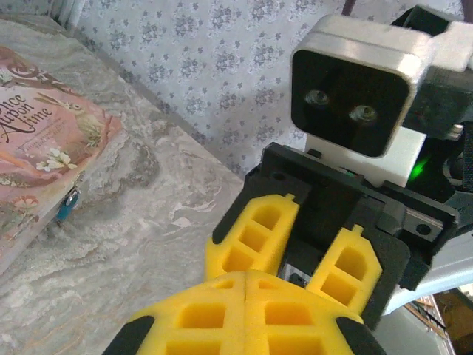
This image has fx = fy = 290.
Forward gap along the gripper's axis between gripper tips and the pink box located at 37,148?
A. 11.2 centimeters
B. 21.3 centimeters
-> B. 21.3 centimeters
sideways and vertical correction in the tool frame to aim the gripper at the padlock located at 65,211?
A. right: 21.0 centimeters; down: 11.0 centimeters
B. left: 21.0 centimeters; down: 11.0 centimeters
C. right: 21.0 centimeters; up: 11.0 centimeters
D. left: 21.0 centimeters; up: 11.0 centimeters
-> B. left: 21.0 centimeters; down: 11.0 centimeters
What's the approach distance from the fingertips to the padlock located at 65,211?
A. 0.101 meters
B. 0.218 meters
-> B. 0.218 meters
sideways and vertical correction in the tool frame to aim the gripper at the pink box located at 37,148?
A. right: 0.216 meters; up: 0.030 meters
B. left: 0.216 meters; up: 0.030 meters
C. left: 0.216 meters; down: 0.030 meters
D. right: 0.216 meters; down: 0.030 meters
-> C. left: 0.216 meters; down: 0.030 meters
